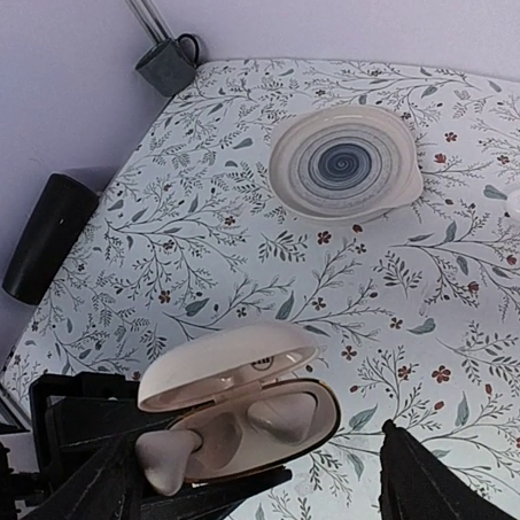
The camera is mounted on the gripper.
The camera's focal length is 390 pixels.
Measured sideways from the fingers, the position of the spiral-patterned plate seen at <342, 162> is 4.3 in right.
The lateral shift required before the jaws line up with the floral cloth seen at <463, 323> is 7.9 in right.
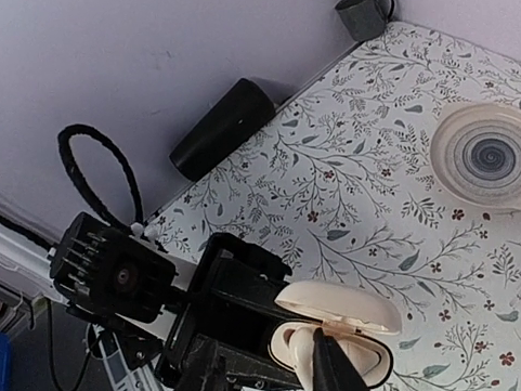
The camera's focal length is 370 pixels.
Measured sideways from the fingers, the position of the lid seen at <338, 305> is 1.1 in right.
